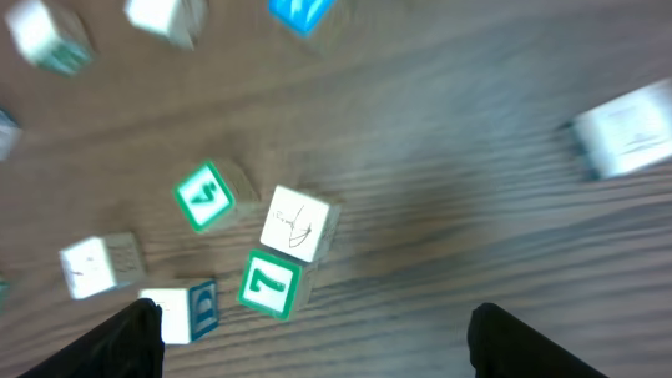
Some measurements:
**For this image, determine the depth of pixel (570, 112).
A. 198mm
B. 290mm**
A

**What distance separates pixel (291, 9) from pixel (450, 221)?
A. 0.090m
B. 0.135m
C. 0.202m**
B

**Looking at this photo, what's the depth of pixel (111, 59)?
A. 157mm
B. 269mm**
B

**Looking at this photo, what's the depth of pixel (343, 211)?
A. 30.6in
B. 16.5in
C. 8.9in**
C

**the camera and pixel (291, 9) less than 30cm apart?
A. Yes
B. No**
A

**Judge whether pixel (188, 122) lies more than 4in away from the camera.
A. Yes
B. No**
A

